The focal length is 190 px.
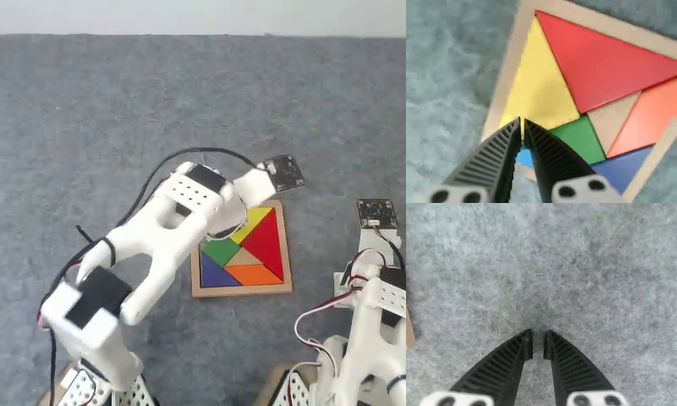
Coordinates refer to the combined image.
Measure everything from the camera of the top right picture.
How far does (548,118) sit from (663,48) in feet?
0.254

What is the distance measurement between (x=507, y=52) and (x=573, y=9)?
44 mm

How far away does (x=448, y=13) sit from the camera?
0.117 metres

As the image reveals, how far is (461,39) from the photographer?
0.121 m

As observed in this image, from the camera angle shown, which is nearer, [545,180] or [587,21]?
[545,180]

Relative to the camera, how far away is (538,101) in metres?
0.123

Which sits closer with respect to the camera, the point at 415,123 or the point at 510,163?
the point at 510,163

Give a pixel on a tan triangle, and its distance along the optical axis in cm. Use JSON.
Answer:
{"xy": [610, 123], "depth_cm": 12.3}

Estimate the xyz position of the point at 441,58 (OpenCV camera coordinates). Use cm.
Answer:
(-6.2, -2.7, 12.6)

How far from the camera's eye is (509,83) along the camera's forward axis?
0.121 metres

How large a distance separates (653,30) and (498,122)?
0.107m

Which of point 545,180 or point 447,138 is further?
point 447,138

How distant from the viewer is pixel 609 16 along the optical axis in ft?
0.344

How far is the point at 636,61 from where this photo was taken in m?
0.110

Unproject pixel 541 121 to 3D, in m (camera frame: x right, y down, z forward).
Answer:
(0.003, 0.015, 0.128)

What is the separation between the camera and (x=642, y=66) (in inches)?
4.35

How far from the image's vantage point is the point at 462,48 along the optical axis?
0.123 m
